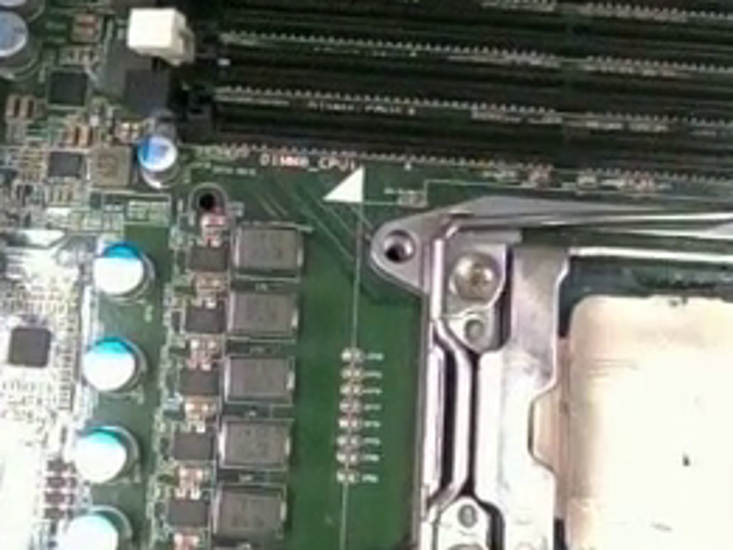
From this vantage point, how far off is the spot at pixel column 369, row 290, in mm? Tell me briefly.
The spot at pixel column 369, row 290 sits about 188 millimetres away.
i need the depth for the green motherboard at pixel column 49, row 220
Report lengths in mm. Tell me briefly.
Depth: 187 millimetres.
Can you estimate how far the green motherboard at pixel column 49, row 220 is from the cpu at pixel column 692, row 419, in mm? Tell me briefly.
Straight line: 111 millimetres.
depth from camera for the cpu at pixel column 692, row 419
Report lengths in mm. Tell me briefly.
Its depth is about 180 millimetres.
Would you say the metal-framed socket at pixel column 456, row 335 sits under 400 millimetres away from the camera?
Yes
please estimate depth for the spot at pixel column 481, row 492
Report lengths in mm. Tell me briefly.
Roughly 179 millimetres.
What depth does the camera see the spot at pixel column 127, row 231 at, in mm? Tell me briefly.
Around 187 millimetres.
